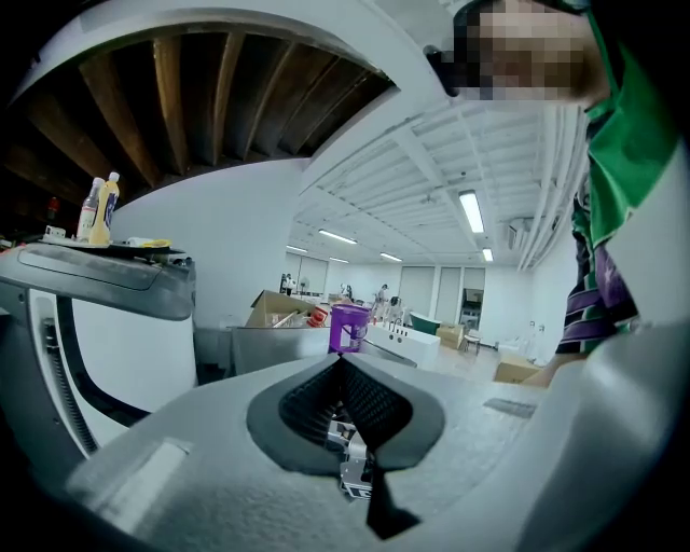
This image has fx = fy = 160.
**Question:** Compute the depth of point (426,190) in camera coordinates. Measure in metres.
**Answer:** 2.143

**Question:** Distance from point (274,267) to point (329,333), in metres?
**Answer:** 1.282

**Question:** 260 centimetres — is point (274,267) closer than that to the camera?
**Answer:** Yes

